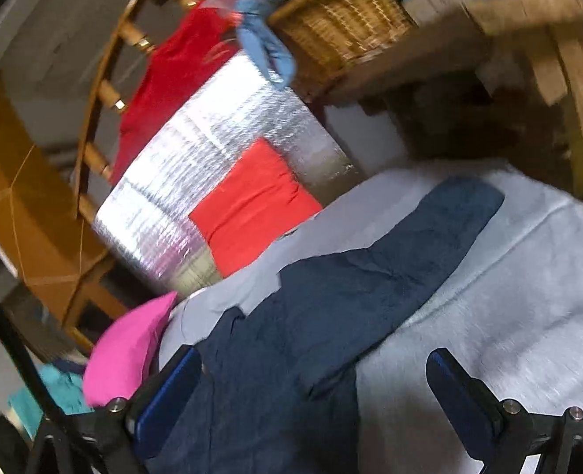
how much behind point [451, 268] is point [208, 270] 842 mm
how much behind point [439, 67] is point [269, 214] 566 mm
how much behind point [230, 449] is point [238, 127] 632 mm
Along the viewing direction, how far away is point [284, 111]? 862 mm
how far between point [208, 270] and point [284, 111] 699 mm
